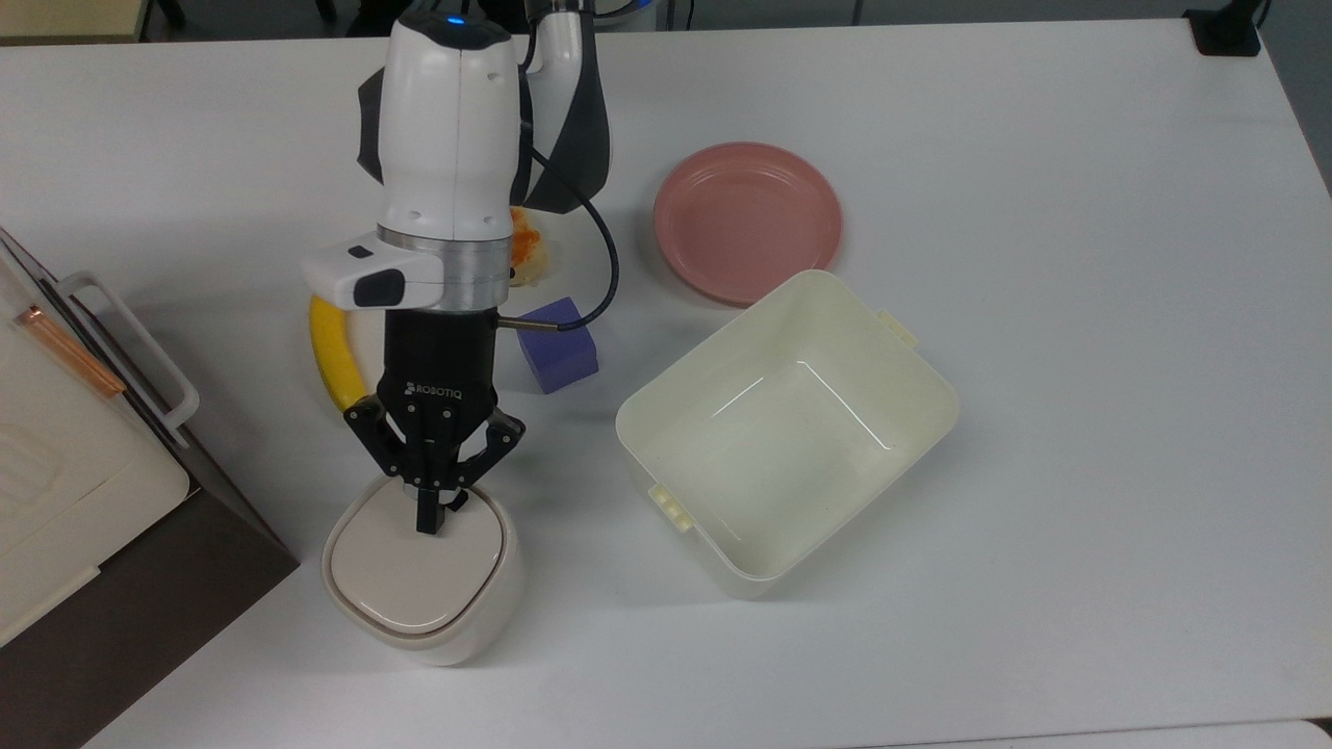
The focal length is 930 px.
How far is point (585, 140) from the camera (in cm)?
67.4
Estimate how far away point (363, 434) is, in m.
0.67
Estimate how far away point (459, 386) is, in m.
0.63
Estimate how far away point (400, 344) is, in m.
0.62
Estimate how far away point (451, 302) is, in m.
0.60
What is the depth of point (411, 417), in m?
0.65
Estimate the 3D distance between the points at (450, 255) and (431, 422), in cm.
13.5
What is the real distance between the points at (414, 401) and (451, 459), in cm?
5.0
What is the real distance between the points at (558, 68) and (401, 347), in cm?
23.6
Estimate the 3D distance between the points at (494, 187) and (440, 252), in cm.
5.4
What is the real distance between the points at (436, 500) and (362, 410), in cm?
8.5
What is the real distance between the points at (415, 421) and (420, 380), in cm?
4.4
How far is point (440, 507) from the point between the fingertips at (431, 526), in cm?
2.4
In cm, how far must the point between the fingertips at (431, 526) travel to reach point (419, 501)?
2.9
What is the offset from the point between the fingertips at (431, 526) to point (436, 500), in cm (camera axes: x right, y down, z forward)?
0.9, -2.2, -2.0
